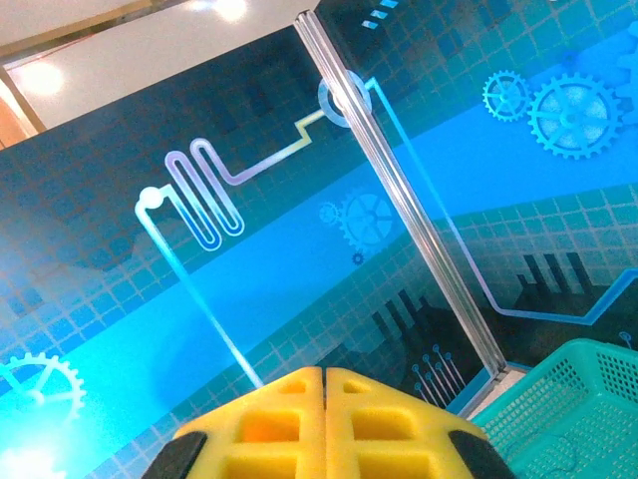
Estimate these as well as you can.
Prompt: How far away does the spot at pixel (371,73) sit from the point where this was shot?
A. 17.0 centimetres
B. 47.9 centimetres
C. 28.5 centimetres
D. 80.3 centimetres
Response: D

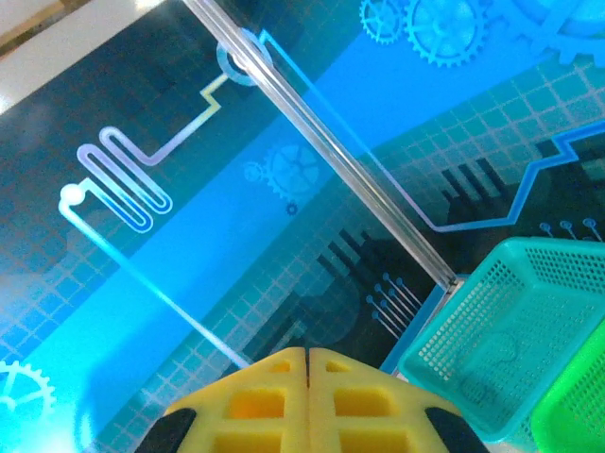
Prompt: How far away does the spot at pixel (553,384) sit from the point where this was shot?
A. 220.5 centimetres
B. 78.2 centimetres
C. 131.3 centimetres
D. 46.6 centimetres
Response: D

